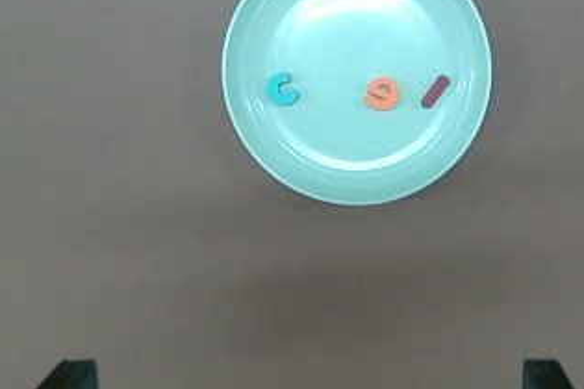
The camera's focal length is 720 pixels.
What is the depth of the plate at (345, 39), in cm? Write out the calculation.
Real span ≈ 19.6 cm
Edge pixels: (223, 70), (490, 70)
Span in the image = 490 - 223 = 267 px
Distance = focal length × real span / span in the image = 720 × 19.6 / 267 = 52.9 cm
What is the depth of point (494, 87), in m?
0.552
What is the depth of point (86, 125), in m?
0.555
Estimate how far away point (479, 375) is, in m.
0.574
